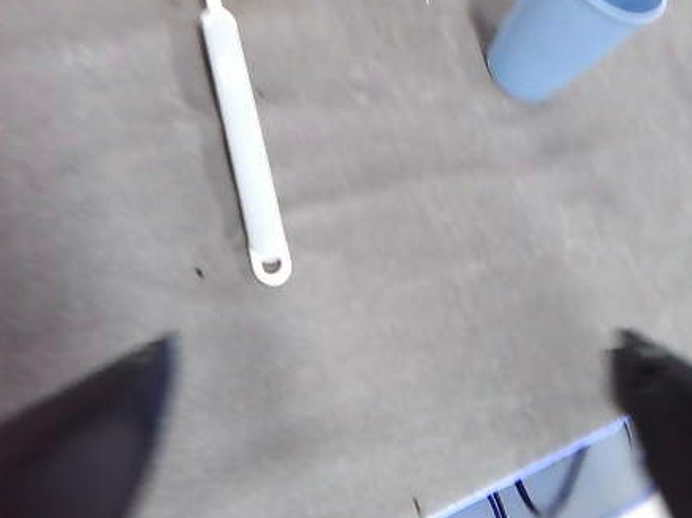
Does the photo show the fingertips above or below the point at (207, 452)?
above
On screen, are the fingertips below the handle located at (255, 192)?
yes
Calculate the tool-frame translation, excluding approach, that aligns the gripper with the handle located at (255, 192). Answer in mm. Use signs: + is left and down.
+75, +53
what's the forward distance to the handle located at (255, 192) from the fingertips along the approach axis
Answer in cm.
24.6
